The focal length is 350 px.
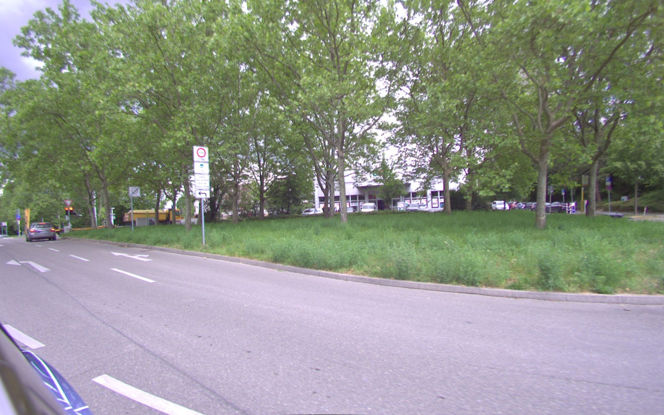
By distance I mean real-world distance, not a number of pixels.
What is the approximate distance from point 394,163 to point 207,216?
29.6 meters

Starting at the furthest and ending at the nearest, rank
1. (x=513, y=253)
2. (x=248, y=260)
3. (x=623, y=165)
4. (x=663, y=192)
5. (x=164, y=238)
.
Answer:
(x=663, y=192), (x=623, y=165), (x=164, y=238), (x=248, y=260), (x=513, y=253)

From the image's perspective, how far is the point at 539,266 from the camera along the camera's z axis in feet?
21.4

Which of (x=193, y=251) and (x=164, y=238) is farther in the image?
(x=164, y=238)

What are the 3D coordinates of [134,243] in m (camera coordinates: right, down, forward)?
(-9.87, 1.86, 17.73)

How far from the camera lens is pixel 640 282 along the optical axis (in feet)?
18.9

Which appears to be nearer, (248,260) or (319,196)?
(248,260)

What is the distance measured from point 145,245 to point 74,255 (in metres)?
2.78

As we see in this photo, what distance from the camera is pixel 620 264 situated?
5.72 m

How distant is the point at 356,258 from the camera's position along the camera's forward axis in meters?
8.12

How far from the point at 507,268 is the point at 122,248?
56.4 ft

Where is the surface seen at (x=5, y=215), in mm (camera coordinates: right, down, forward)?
(-65920, 1776, 70760)

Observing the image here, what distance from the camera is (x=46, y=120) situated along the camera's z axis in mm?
22047

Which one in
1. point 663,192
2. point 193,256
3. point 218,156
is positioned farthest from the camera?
point 663,192

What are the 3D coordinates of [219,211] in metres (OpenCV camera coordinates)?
(-15.85, 0.79, 50.70)

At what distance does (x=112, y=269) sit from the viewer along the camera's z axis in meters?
9.46

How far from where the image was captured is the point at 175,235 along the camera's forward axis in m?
16.6

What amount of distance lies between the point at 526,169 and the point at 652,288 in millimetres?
33967

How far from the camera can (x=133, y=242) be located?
18.0m

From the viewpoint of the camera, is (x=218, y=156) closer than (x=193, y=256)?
No

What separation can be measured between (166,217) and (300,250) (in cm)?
4992

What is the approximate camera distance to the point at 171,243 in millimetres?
15405

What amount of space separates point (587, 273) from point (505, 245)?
3.71 meters
